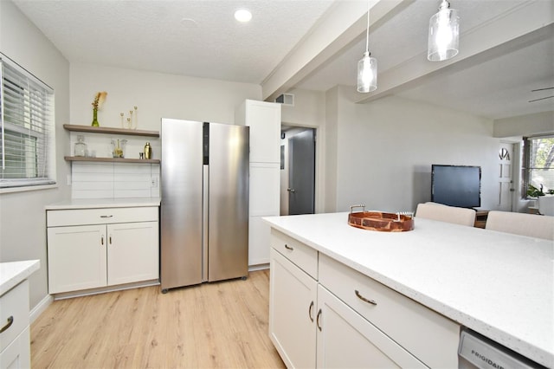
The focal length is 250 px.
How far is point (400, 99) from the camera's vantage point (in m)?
4.26

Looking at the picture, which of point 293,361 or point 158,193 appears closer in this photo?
point 293,361

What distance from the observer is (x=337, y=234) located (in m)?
1.32

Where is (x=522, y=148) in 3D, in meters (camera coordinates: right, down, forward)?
(5.72, -0.84, 5.75)

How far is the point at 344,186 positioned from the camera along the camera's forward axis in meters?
3.72

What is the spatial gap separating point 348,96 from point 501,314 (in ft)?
11.8

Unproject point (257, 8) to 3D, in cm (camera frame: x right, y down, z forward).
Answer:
(-15, -138, 193)

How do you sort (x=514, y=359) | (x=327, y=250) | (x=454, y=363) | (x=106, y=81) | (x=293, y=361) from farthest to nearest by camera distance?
(x=106, y=81) → (x=293, y=361) → (x=327, y=250) → (x=454, y=363) → (x=514, y=359)

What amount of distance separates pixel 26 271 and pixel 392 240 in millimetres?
1494

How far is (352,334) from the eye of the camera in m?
0.94

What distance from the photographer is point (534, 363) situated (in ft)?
1.57

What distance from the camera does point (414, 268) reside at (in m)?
0.82

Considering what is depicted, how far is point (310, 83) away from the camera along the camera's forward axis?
3.58 metres

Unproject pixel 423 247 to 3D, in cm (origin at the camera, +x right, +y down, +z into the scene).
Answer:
(65, 28, 109)

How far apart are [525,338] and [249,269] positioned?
2.99 metres

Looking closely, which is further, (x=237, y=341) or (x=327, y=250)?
(x=237, y=341)

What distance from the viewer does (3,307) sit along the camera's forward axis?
2.55 ft

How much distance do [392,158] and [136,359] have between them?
414 centimetres

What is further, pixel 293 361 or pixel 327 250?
pixel 293 361

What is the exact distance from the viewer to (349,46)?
2.09 m

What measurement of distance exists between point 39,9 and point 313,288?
2.88 metres

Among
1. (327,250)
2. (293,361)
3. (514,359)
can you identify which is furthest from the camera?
(293,361)

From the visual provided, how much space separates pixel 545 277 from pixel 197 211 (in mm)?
2544
